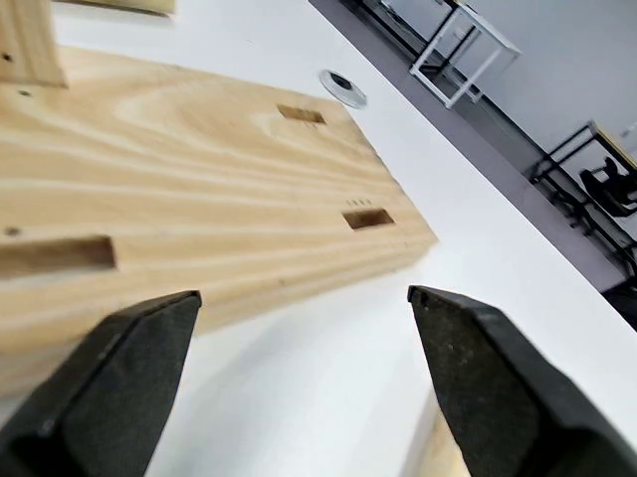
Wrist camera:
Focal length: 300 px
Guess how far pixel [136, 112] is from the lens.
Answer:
About 0.150 metres.
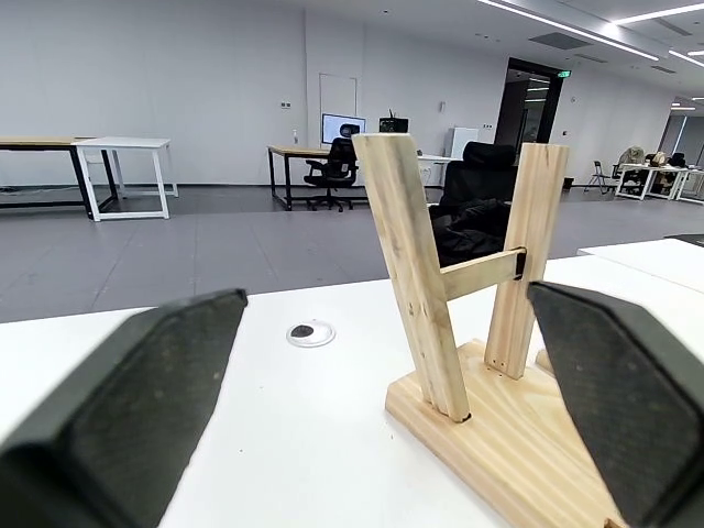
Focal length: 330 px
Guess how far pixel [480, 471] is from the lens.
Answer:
About 0.236 metres.
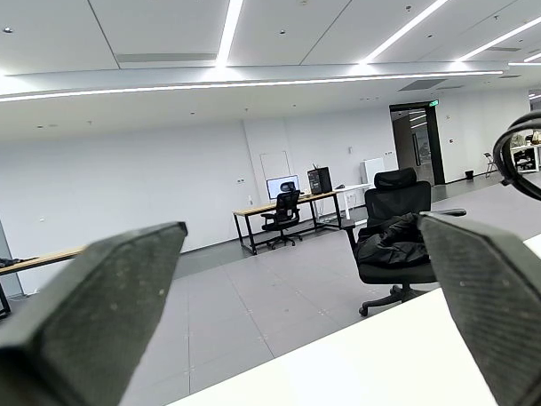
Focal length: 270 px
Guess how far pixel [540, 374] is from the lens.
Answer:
About 0.047 metres.
